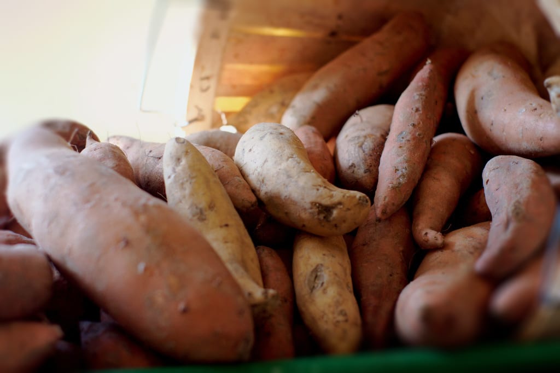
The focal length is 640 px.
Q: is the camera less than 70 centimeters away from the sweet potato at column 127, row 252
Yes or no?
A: yes
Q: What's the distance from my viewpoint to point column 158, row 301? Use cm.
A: 38.7
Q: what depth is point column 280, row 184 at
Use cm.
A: 50.4
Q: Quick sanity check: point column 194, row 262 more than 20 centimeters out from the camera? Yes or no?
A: yes
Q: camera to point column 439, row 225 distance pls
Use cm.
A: 54.0
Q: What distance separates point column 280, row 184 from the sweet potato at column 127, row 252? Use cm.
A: 14.7
